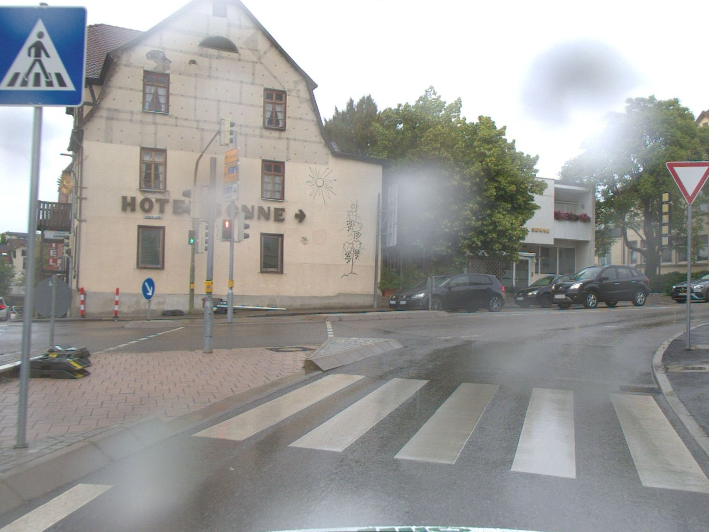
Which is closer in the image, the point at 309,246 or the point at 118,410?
the point at 118,410

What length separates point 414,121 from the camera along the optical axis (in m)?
35.9

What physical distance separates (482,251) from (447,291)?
57.8ft

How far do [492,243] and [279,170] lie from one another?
11.0 meters

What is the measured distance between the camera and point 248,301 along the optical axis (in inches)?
1206

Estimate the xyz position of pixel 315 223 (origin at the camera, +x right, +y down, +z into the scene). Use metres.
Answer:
(-1.76, -1.82, 32.10)

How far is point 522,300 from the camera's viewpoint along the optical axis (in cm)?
3259

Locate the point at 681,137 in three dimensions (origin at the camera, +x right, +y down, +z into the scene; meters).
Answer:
(20.14, -7.57, 43.45)

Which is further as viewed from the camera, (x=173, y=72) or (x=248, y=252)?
(x=248, y=252)

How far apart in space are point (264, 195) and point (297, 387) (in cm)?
2298

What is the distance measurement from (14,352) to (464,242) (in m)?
31.1

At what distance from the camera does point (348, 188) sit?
32.8 meters

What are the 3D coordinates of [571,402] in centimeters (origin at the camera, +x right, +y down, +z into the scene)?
(250, 150, 818)

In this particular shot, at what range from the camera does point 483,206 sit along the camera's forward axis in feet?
117

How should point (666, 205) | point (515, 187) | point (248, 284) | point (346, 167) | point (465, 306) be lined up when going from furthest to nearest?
point (666, 205), point (515, 187), point (346, 167), point (248, 284), point (465, 306)

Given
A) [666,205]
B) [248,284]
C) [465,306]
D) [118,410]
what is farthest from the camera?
[666,205]

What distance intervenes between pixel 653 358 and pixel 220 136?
2234 cm

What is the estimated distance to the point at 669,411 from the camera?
25.9 feet

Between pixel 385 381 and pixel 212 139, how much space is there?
74.4 ft

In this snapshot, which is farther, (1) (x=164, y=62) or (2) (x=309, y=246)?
(2) (x=309, y=246)

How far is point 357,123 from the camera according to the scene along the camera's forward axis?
45.4 m

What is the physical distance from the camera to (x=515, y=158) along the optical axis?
39.0 meters

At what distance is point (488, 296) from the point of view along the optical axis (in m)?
26.4
